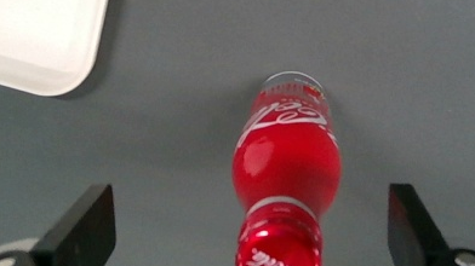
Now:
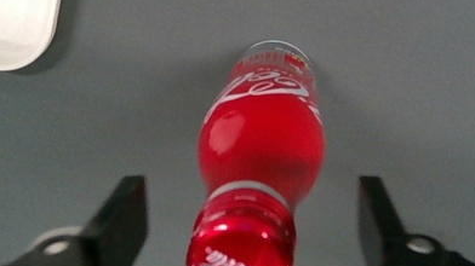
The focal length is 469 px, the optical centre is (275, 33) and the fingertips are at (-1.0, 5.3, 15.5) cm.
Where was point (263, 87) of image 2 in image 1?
[289, 117]
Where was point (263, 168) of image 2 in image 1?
[293, 186]
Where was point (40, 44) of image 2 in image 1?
[82, 72]
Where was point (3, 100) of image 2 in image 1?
[46, 122]
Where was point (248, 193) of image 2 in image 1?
[283, 206]
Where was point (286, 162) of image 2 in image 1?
[312, 181]
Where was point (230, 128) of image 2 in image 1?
[262, 152]
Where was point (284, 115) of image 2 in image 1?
[307, 141]
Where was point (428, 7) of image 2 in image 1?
[431, 43]
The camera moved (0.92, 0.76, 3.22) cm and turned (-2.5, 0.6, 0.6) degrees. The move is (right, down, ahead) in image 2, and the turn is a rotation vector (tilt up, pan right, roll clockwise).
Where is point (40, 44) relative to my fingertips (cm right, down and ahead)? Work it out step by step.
Same point in image 1: (82, 72)
Lens distortion: small
Corrected for the turn = (82, 72) rotated by (2.5, -0.6, -0.6) degrees = (77, 54)
Parallax in x = 77 - 40 = 37 px
Pixels from centre = 77 - 275 = -198 px
Depth = (focal length * move right - pixels from centre * move ahead) / parallax = (469 * 0.92 - (-198) * 3.22) / 37 = (431.48 - (-637.56)) / 37 = 1069.04 / 37 = 28.9 cm
Right of the camera = (x - centre x) * depth / focal length = (40 - 275) * 28.9 / 469 = -14.5 cm
Down from the camera = (y - centre y) * depth / focal length = (44 - 33) * 28.9 / 469 = 0.7 cm
From the fingertips = (right, down, depth) - fingertips = (-14.5, 0.7, 28.9) - (-1.0, 5.3, 15.5) = (-13.5, -4.6, 13.4) cm
Between the fingers? no
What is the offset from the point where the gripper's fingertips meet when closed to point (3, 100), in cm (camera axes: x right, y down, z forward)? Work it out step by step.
Same point in image 1: (46, 122)
Lens distortion: small
Corrected for the turn = (46, 122) rotated by (2.5, -0.6, -0.6) degrees = (42, 104)
Parallax in x = 42 - 3 = 39 px
Pixels from centre = 42 - 275 = -233 px
Depth = (focal length * move right - pixels from centre * move ahead) / parallax = (469 * 0.92 - (-233) * 3.22) / 39 = (431.48 - (-750.26)) / 39 = 1181.74 / 39 = 30.3 cm
Right of the camera ≈ -17.8 cm
Down from the camera ≈ 4.4 cm
From the fingertips = (right, down, depth) - fingertips = (-17.8, 4.4, 30.3) - (-1.0, 5.3, 15.5) = (-16.8, -0.9, 14.8) cm
Between the fingers? no
